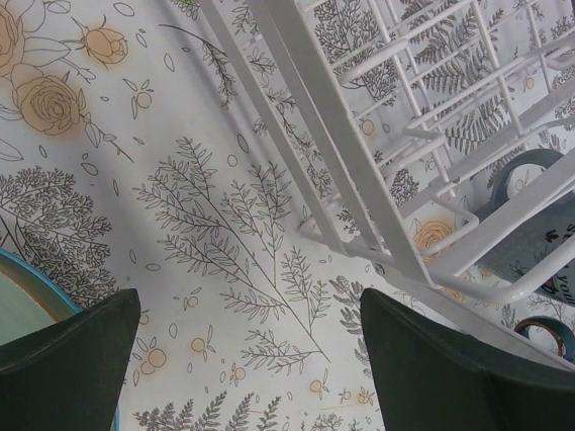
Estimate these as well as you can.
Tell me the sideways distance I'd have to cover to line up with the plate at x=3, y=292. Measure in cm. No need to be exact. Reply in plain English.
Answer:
The lateral move that lines the hand up with the plate at x=3, y=292 is 11 cm left.
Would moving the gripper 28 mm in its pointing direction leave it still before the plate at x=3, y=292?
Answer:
no
